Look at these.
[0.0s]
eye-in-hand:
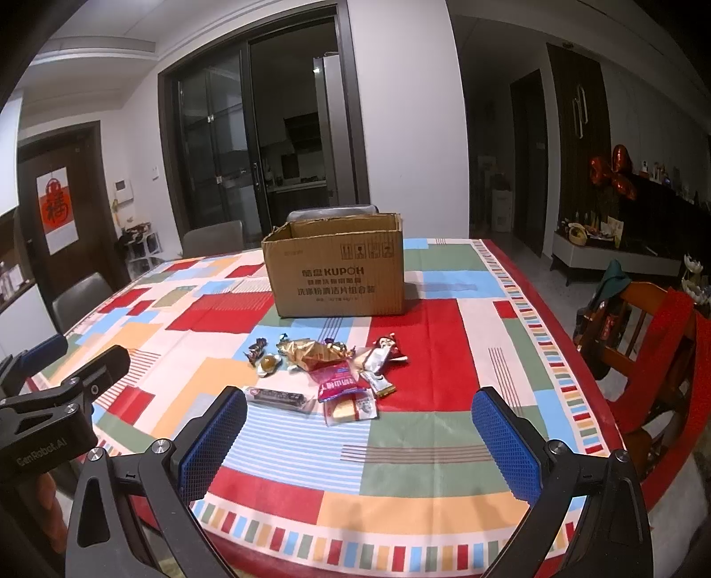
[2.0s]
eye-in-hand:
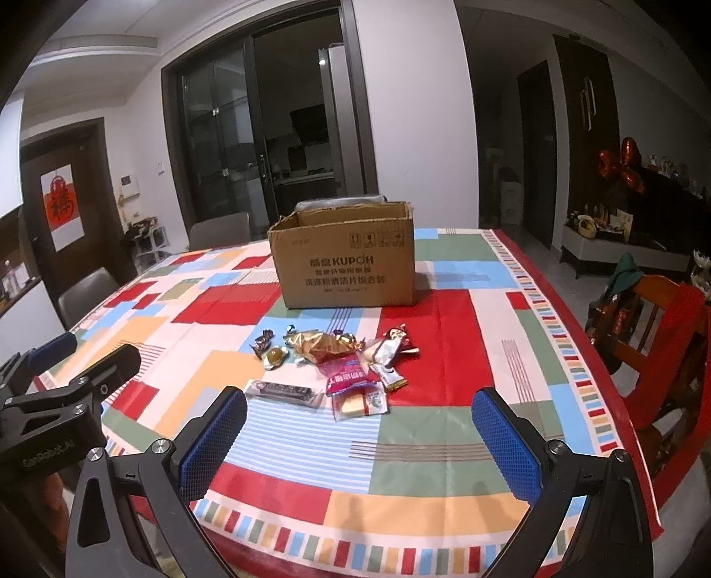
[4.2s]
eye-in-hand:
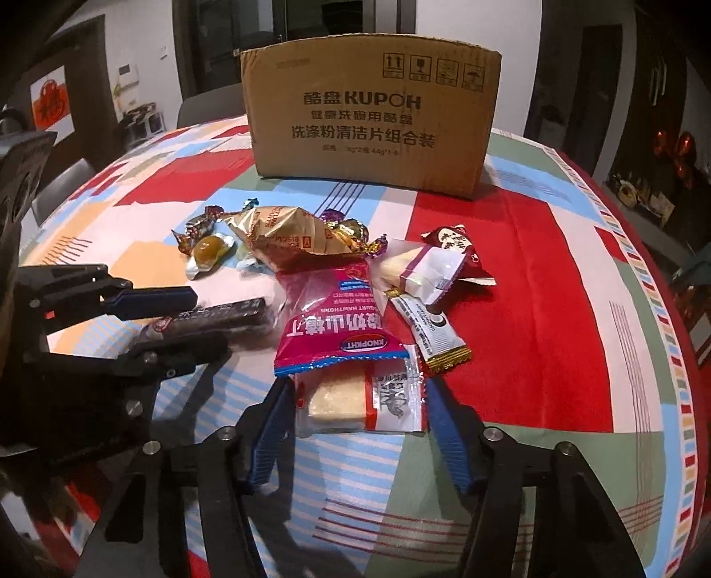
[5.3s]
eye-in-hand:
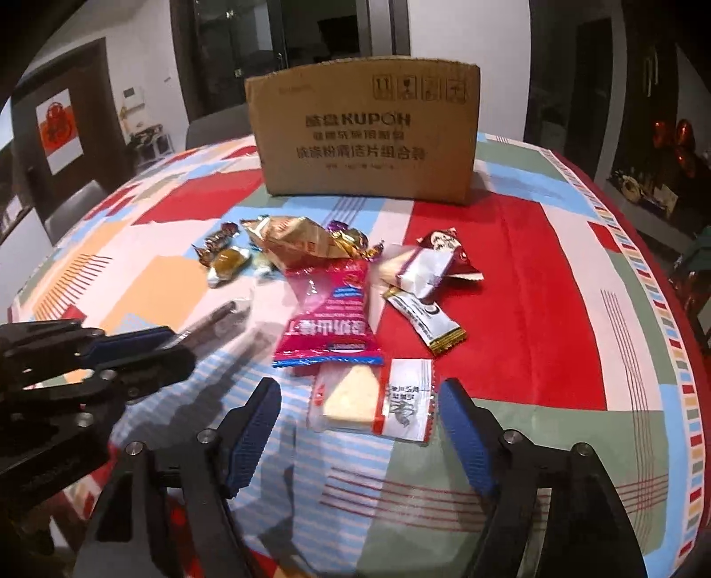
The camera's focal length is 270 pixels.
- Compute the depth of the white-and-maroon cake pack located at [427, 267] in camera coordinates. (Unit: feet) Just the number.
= 0.6
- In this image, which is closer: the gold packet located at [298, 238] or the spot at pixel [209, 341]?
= spot at pixel [209, 341]
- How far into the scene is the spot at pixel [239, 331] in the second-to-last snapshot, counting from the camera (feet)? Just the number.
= 0.5
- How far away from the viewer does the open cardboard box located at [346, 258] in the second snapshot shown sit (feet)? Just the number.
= 1.4
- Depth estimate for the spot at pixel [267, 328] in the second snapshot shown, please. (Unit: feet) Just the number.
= 1.5
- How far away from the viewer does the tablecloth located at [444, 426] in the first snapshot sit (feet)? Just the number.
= 0.9
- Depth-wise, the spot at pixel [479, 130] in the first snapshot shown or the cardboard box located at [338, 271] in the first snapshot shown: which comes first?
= cardboard box located at [338, 271] in the first snapshot shown
